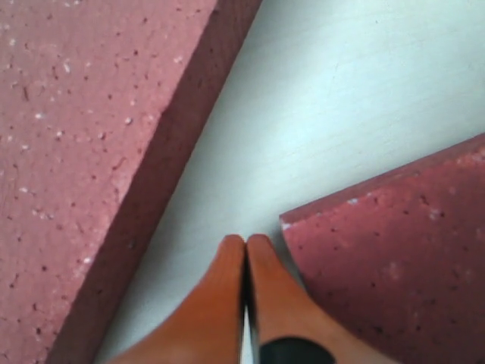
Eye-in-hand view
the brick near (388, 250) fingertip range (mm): 45
